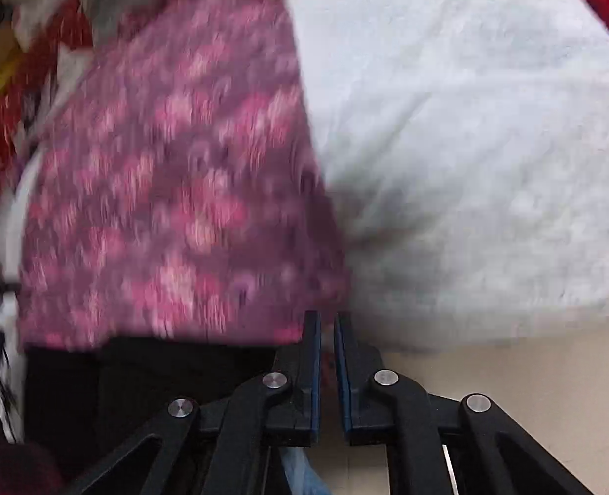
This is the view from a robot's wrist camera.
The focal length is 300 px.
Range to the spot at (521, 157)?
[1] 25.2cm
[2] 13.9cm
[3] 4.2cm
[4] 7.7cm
[2] 13.9cm
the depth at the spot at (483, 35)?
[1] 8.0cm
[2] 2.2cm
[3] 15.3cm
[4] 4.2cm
[3] 15.3cm
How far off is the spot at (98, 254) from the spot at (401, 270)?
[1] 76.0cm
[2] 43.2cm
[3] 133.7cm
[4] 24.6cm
[4] 24.6cm
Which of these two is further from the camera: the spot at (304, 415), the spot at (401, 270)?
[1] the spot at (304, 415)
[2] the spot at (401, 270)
[2] the spot at (401, 270)
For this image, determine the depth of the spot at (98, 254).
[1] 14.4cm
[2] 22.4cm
[2] 22.4cm
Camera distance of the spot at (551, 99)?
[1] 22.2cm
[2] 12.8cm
[2] 12.8cm
